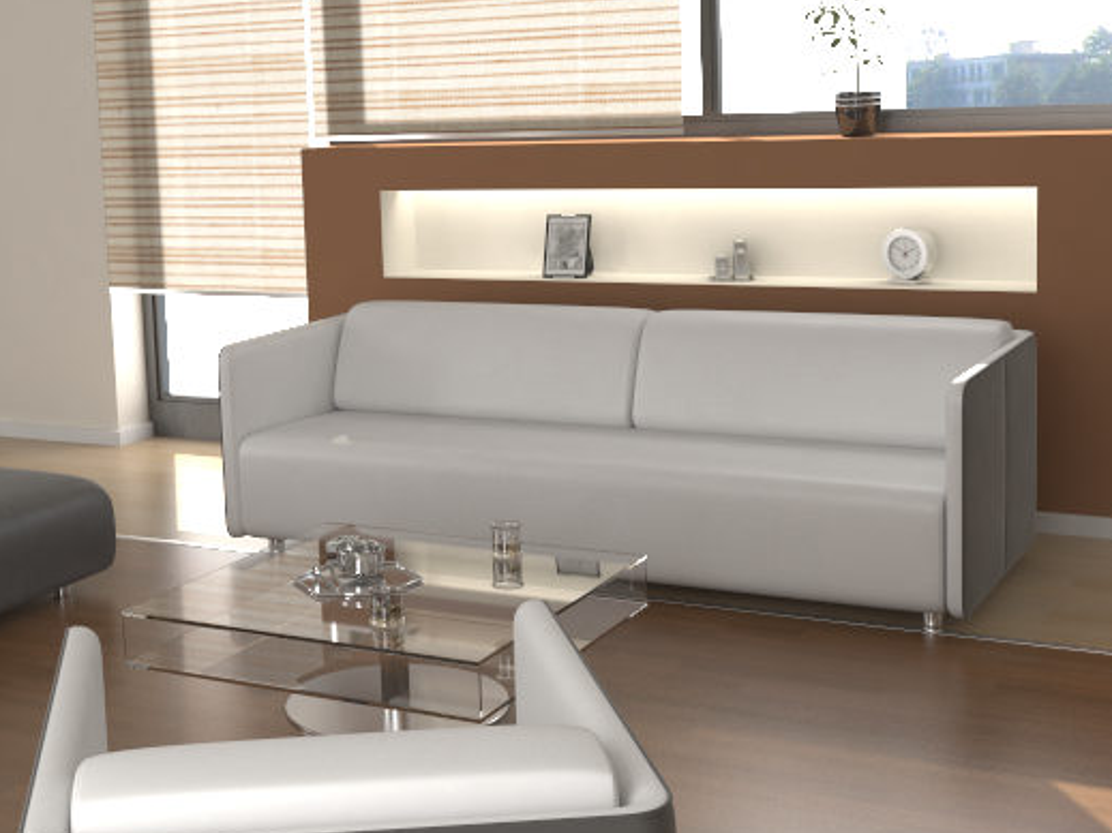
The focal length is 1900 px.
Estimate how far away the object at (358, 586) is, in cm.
446.1
